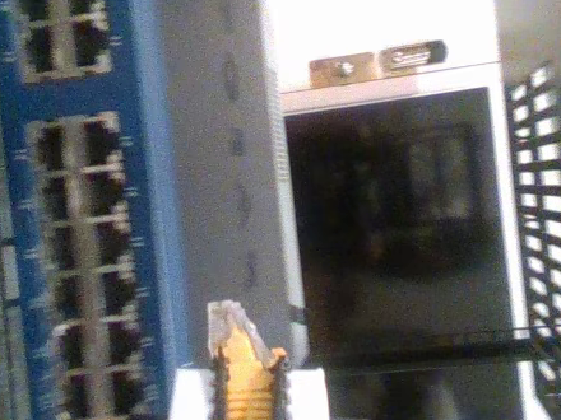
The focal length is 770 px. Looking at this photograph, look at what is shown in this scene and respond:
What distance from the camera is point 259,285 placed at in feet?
1.124

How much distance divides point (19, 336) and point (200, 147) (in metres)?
0.089

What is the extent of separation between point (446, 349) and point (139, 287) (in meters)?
0.728

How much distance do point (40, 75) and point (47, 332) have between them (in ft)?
0.236

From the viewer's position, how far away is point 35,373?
8.51 inches

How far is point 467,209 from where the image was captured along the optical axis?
133.6 centimetres

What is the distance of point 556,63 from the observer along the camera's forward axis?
0.416 meters

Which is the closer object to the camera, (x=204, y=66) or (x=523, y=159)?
(x=204, y=66)

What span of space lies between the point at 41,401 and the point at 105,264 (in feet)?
0.141

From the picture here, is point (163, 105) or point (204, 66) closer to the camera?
point (163, 105)

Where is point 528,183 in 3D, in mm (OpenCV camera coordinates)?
(168, -18, 536)

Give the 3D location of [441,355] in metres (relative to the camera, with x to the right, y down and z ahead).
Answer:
(0.183, 0.166, 0.891)

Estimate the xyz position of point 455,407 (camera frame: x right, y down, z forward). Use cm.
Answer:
(43.8, 49.7, 196.1)

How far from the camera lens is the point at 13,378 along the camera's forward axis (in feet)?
0.700

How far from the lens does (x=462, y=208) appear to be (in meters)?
1.337

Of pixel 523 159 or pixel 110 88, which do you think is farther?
pixel 523 159

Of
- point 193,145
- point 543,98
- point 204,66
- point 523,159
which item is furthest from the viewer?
point 523,159

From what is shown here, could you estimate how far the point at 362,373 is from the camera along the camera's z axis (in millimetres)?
905

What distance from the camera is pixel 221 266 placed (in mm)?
275

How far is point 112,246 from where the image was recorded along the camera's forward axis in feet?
0.702

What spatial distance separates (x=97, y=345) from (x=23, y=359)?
0.070 feet

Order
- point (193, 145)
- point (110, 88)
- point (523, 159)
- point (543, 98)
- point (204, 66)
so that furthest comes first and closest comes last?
point (523, 159) → point (543, 98) → point (204, 66) → point (193, 145) → point (110, 88)

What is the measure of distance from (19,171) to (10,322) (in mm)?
42
